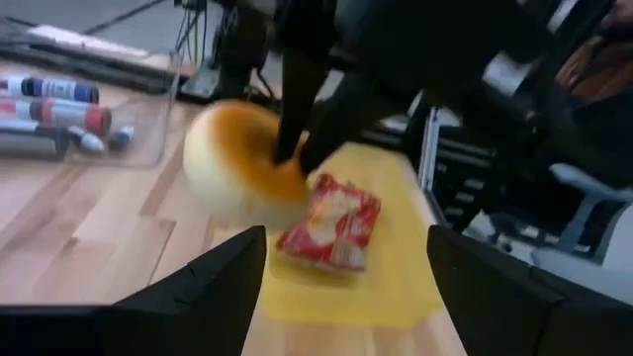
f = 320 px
Query: What move, in centimeters along the camera axes (x right, y down, z forward), would bring the gripper's fingertips exactly to the orange-glazed doughnut?
Result: (-3.9, -1.4, 3.2)
